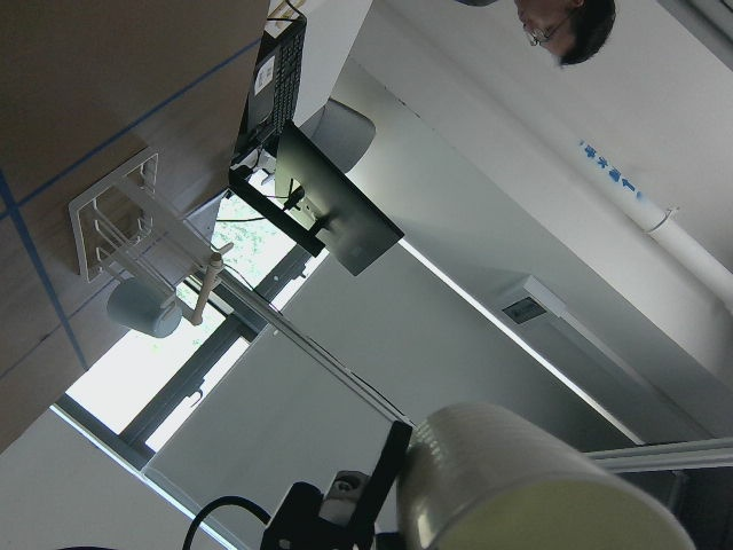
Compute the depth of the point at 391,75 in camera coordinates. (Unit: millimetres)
It's roughly 2341 mm from the lens.

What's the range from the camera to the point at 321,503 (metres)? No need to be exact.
I'd say 0.20 m.

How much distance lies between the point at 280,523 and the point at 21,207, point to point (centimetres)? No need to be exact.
Close to 51 cm.

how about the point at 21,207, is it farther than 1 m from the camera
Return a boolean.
False

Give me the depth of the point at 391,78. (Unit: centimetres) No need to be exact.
234 cm.

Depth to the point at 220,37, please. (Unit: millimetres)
I'd estimate 648 mm.

